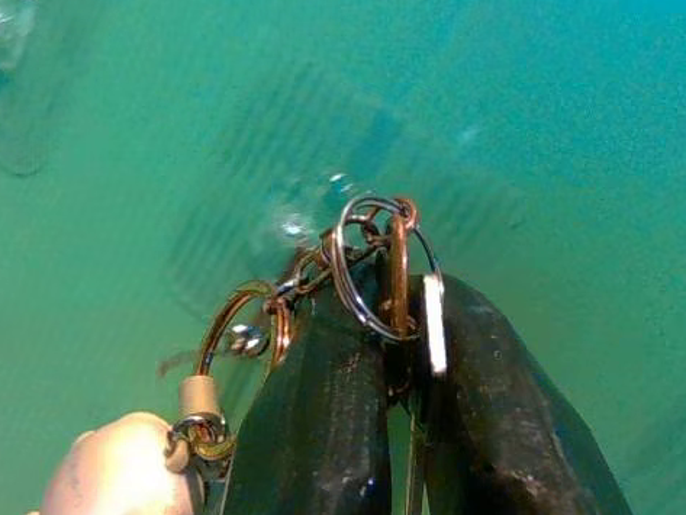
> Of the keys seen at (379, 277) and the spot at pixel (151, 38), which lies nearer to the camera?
keys seen at (379, 277)
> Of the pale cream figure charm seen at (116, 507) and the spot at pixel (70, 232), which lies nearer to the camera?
pale cream figure charm seen at (116, 507)
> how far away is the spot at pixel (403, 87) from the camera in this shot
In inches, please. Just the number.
4
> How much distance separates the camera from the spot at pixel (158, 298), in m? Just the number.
0.13
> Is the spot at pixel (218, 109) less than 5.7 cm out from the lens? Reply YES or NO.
NO.
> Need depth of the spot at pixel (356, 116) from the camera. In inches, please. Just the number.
4
